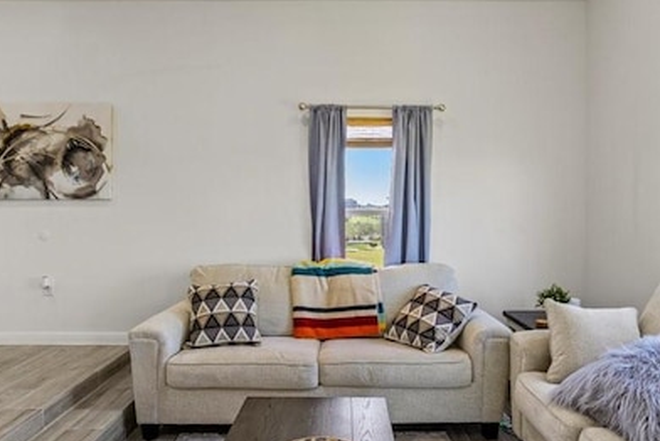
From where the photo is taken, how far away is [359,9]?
3.91m

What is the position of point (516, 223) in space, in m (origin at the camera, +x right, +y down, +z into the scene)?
(1.44, 0.02, 3.96)

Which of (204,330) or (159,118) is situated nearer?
(204,330)

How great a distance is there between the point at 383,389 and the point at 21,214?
3.08 m

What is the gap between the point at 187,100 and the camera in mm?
3958

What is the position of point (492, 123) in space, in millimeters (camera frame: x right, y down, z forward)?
(1256, -748, 3933)

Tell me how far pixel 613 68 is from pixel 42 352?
454 cm

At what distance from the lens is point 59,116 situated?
3.95 metres

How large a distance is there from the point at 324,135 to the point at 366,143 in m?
0.34

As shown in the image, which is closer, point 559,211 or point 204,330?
point 204,330

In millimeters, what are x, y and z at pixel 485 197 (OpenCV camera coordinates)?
(1206, -178, 3947)

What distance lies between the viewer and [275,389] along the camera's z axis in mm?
2843

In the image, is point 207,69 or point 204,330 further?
point 207,69

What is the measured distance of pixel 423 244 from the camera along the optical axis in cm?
382

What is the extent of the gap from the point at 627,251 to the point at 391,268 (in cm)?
155

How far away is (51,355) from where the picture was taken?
12.1 feet

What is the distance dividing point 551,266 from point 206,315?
8.54 ft

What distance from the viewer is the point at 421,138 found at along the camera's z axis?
12.6 ft

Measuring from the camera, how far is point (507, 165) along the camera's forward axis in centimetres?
394

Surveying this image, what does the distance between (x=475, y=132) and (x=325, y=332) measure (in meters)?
1.91

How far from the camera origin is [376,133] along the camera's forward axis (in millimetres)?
3914
